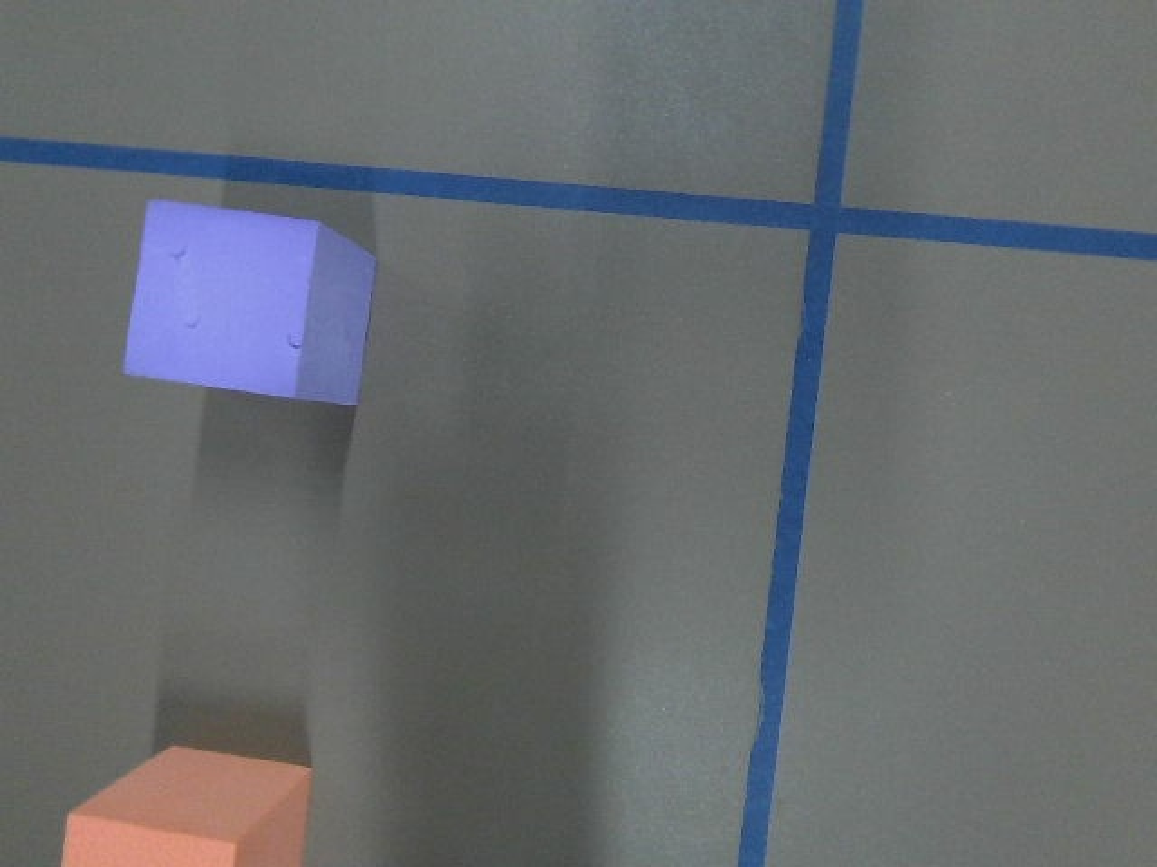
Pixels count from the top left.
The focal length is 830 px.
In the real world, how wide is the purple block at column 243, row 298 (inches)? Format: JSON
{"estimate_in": 3.2}
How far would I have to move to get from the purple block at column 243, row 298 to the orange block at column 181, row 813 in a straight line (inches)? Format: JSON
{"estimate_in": 6.9}
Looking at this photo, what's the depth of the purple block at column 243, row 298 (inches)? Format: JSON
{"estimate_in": 10.8}
